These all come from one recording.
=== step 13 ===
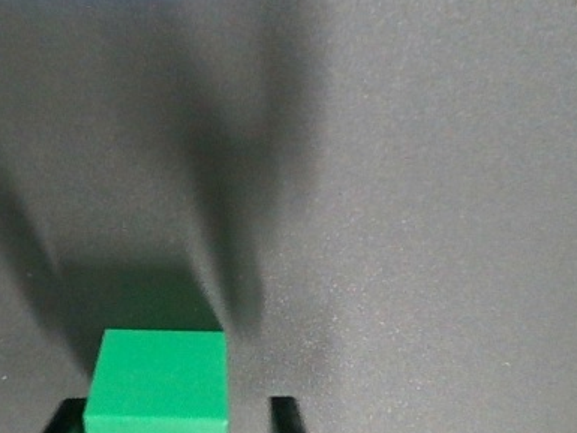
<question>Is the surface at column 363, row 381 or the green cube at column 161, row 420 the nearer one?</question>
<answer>The green cube at column 161, row 420.</answer>
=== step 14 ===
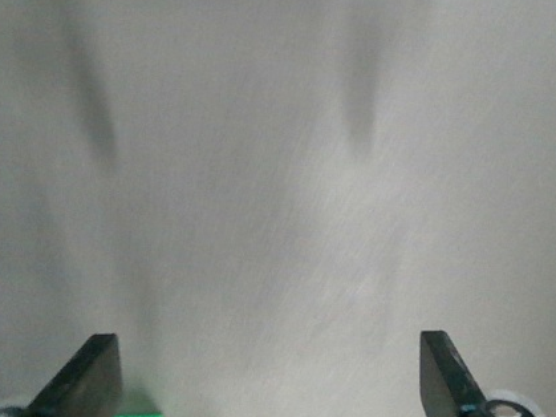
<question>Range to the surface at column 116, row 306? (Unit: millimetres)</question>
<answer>217 mm.</answer>
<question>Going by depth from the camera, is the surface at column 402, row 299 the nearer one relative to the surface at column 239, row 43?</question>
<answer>No.</answer>
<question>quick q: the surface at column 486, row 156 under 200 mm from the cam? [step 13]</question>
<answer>Yes.</answer>
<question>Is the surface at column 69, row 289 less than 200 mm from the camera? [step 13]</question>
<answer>Yes.</answer>
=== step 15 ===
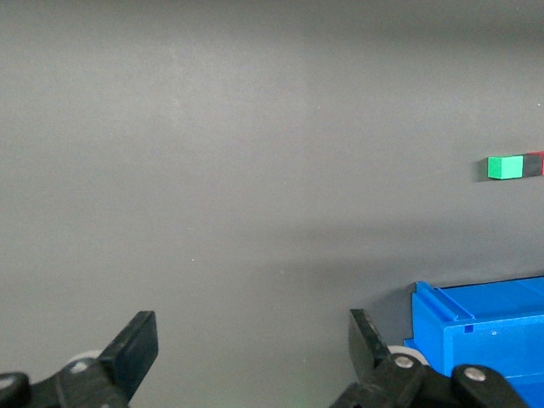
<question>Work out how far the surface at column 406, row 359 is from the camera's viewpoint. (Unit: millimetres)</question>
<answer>106 mm.</answer>
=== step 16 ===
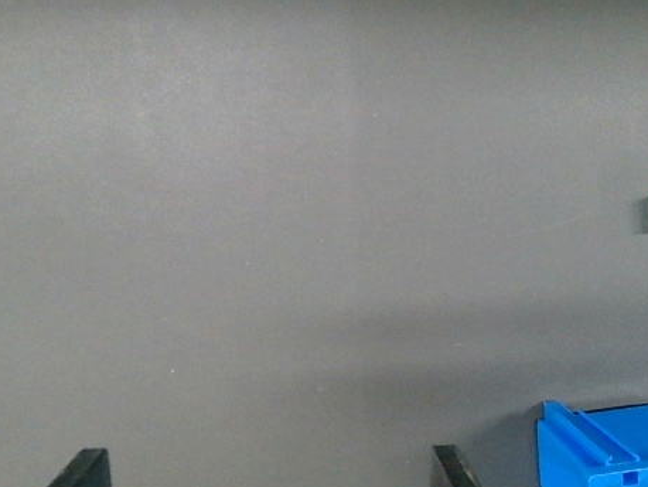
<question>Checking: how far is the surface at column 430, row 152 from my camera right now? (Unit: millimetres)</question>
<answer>561 mm.</answer>
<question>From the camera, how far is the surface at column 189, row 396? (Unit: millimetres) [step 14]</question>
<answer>244 mm.</answer>
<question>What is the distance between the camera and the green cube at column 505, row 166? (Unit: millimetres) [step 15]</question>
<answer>527 mm.</answer>
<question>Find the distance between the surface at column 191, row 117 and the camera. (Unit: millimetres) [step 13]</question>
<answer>132 mm.</answer>
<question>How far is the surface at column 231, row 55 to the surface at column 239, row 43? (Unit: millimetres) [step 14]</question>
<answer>5 mm.</answer>
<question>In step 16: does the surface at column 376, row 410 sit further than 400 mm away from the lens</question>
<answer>Yes.</answer>
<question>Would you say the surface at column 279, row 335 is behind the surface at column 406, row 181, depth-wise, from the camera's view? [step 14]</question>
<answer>Yes.</answer>
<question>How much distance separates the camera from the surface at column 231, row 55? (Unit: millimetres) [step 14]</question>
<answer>164 mm.</answer>
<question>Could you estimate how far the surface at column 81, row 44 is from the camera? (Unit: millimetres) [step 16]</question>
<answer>533 mm.</answer>
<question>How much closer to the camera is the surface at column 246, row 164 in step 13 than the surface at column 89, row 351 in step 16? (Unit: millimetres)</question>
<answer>428 mm.</answer>
